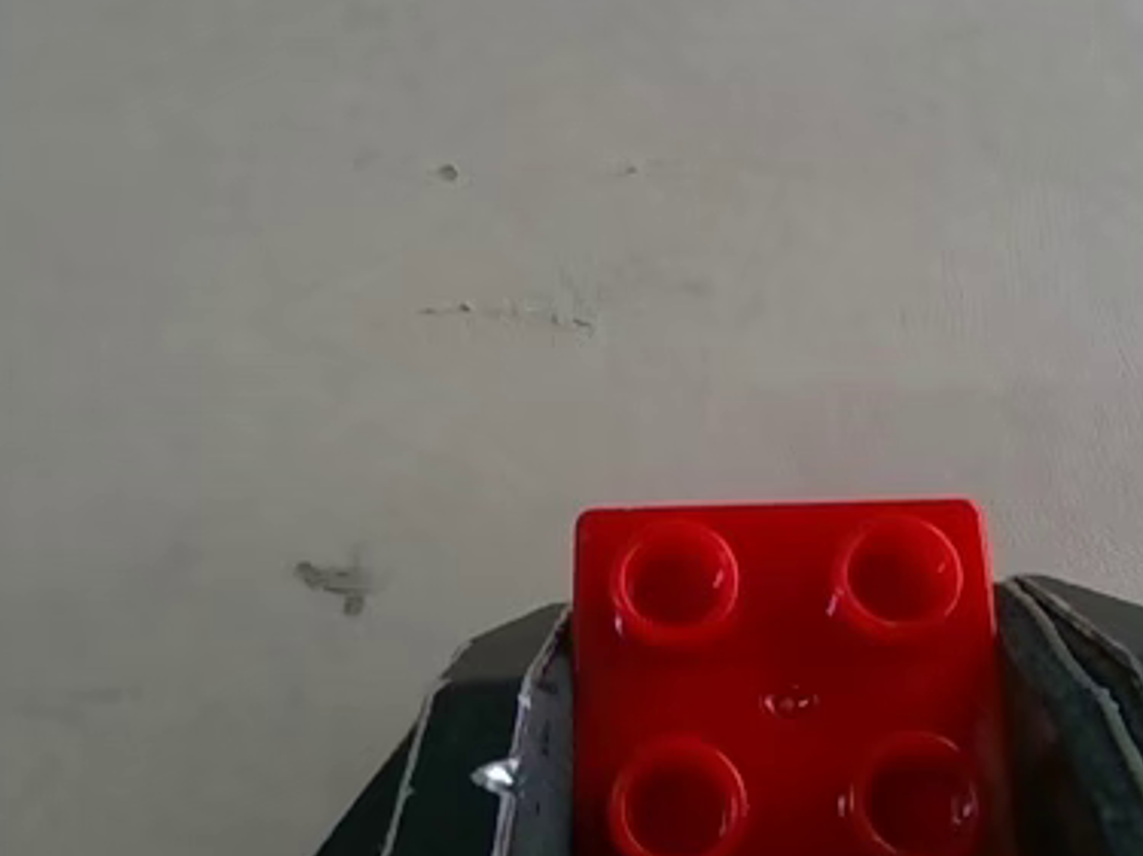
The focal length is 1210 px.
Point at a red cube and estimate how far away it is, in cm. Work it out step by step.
Position in the image: (784, 723)
Edges: (578, 724), (1001, 713)
Apparent span = sqrt((1001 - 578)^2 + (724 - 713)^2) = 423 px
Real span ≈ 3.0 cm
Depth = focal length * real span / apparent span = 1210 * 3.0 / 423 = 8.6 cm
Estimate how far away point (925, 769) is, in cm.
8.2
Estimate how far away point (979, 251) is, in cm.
13.4
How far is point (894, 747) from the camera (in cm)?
8.1
